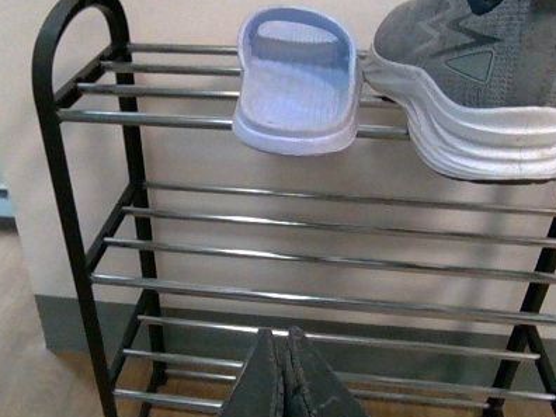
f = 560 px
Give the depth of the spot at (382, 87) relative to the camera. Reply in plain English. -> Around 43.7 centimeters.
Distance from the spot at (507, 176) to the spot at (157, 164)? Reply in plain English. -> Straight line: 44.6 centimeters.
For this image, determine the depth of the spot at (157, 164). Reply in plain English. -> Its depth is about 67.4 centimeters.
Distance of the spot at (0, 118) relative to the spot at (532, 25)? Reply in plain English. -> Estimated: 58.2 centimeters.
